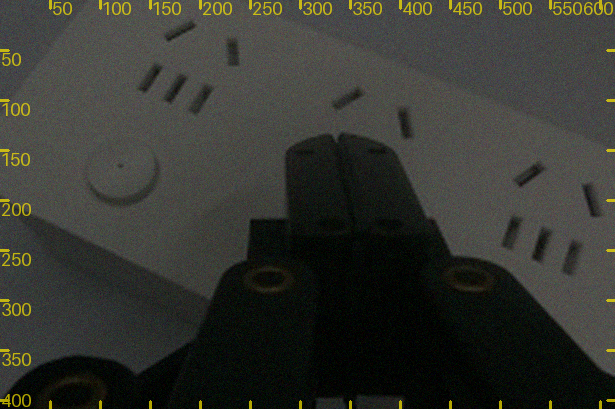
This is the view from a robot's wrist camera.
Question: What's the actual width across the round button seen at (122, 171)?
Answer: 1.5 cm.

